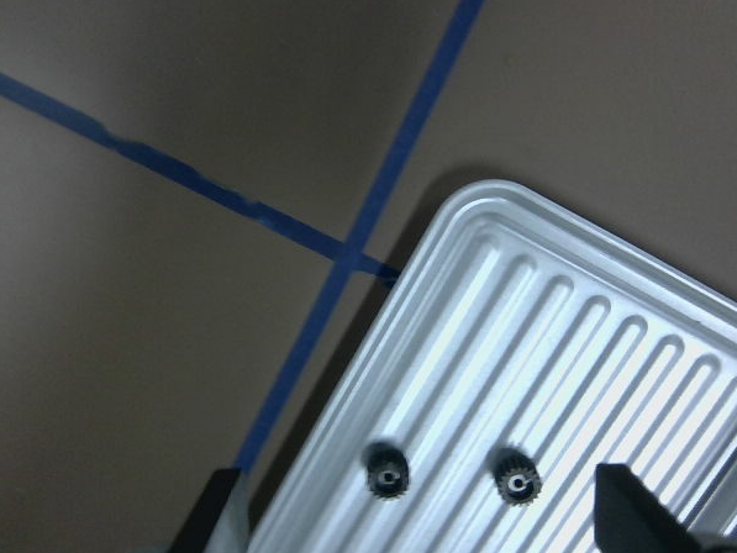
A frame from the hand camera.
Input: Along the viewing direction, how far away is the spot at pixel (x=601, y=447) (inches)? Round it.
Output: 11
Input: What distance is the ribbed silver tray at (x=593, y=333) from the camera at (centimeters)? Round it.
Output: 28
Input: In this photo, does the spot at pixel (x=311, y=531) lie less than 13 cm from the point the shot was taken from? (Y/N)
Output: N
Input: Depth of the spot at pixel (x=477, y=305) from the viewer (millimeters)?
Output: 277
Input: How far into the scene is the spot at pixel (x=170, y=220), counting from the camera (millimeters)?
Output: 280
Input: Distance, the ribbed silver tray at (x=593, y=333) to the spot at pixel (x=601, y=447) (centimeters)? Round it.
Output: 6
